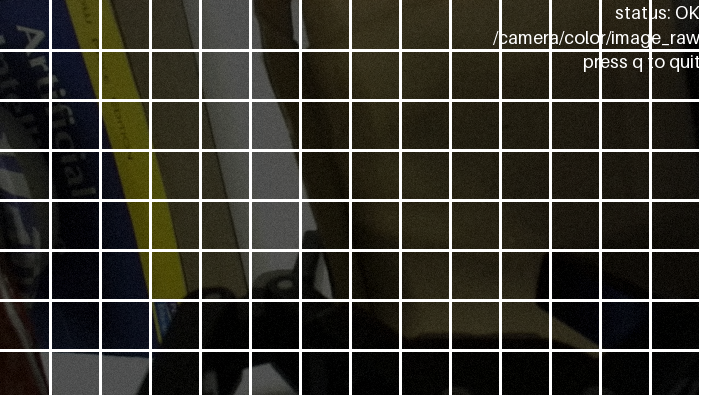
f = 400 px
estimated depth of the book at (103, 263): 0.21 metres
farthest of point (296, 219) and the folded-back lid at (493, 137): point (296, 219)
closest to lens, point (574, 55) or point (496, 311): point (574, 55)
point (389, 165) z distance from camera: 0.17 metres
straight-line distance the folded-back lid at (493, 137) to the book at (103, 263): 0.20 metres
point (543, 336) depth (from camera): 0.16 metres
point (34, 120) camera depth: 0.20 metres
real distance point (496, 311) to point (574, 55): 0.10 metres
